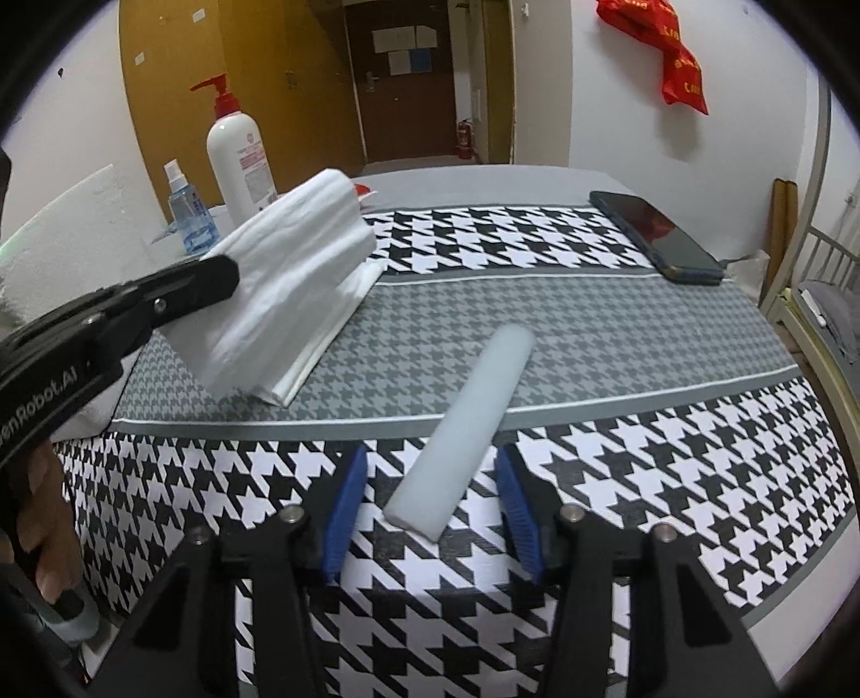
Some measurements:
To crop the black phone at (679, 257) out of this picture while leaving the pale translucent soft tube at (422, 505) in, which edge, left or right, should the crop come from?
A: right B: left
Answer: A
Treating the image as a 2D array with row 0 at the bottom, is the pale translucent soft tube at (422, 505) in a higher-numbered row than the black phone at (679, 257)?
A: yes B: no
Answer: B
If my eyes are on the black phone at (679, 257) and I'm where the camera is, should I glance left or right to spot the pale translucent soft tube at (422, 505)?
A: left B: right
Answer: A
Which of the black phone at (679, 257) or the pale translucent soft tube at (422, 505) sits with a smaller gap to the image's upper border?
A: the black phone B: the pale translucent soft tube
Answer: A
